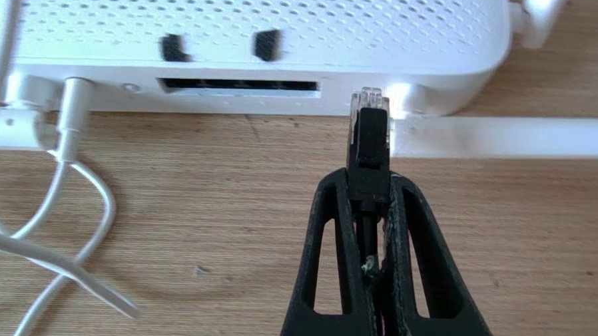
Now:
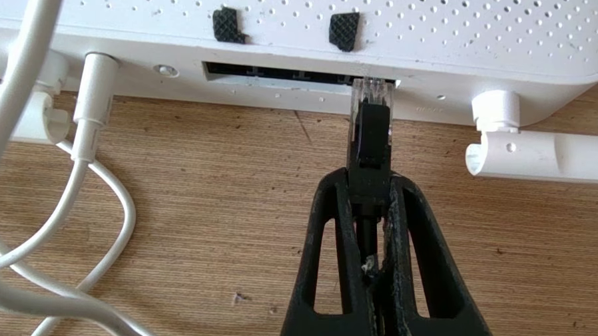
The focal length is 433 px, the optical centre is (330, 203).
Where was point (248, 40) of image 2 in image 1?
[188, 58]
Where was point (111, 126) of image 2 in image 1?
[94, 136]
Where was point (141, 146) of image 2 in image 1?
[119, 150]
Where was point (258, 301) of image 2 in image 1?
[216, 272]
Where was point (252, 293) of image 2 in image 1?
[211, 266]
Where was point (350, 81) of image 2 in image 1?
[284, 86]
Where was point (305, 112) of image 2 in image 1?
[254, 115]
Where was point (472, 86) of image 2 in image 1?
[381, 82]
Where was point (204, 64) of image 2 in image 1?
[159, 80]
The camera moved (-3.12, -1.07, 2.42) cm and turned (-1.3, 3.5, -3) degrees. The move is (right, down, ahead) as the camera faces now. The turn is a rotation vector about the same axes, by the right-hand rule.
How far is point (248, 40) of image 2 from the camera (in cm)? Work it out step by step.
In image 1: (188, 58)
Lens distortion: small
Without the rotation = (188, 58) rotated by (1.3, -3.5, 3) degrees = (165, 35)
Parallax in x = 165 − 248 = -83 px
Pixels from centre = 165 − 330 = -165 px
Depth = (focal length × move right − pixels from centre × move ahead) / parallax = (433 × (-3.12) − (-165) × 2.42) / (-83) = (-1350.96 − (-399.3)) / (-83) = -951.66 / (-83) = 11.5 cm
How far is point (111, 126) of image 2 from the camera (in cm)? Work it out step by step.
In image 1: (94, 136)
Lens distortion: small
Without the rotation = (94, 136) rotated by (1.3, -3.5, 3) degrees = (62, 110)
Parallax in x = 62 − 111 = -49 px
Pixels from centre = 62 − 330 = -268 px
Depth = (focal length × move right − pixels from centre × move ahead) / parallax = (433 × (-3.12) − (-268) × 2.42) / (-49) = (-1350.96 − (-648.56)) / (-49) = -702.4 / (-49) = 14.3 cm
